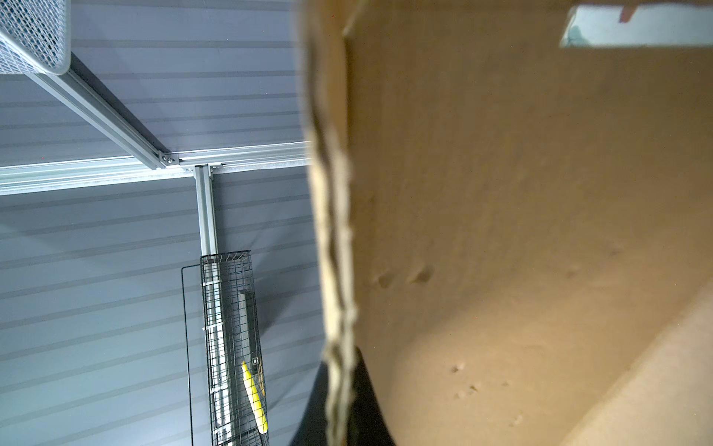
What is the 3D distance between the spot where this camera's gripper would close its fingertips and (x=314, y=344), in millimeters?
585

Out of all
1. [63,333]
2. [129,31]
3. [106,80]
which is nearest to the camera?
[129,31]

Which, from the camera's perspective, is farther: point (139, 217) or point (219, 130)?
point (139, 217)

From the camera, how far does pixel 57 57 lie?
0.209 metres

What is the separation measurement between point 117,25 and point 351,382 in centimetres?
44.0

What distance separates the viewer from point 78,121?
0.438m

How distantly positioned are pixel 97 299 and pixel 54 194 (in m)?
0.240

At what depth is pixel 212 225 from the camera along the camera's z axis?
23.82 inches

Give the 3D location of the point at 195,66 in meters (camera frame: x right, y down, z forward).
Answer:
(-0.223, -0.214, 0.378)

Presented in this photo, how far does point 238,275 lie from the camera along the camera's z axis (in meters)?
0.599

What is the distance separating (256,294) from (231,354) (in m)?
0.130

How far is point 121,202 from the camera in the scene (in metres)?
0.583

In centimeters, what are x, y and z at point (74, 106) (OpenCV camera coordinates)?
(-38.8, -15.1, 36.1)

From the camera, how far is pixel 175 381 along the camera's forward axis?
1.789ft

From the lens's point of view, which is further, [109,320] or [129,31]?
[109,320]

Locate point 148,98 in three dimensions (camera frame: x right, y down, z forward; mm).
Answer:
(-327, -187, 420)

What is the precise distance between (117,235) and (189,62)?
0.432 m

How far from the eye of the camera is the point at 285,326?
61.3 centimetres

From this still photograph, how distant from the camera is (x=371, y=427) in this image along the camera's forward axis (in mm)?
61

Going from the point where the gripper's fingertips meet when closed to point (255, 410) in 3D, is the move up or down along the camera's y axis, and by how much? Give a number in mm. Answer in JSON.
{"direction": "down", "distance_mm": 274}

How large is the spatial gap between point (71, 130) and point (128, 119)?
10.6cm

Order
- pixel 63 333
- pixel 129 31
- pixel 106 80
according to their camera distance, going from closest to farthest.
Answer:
1. pixel 129 31
2. pixel 106 80
3. pixel 63 333

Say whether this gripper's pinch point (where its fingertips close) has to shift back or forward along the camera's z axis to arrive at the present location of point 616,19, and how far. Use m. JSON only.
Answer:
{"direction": "forward", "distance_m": 0.033}

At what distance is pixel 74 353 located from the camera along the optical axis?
516 millimetres

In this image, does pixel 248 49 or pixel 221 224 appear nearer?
pixel 248 49

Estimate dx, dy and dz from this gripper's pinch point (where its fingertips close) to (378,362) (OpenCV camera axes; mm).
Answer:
(19, 19, 32)

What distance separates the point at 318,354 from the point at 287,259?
23.1 centimetres
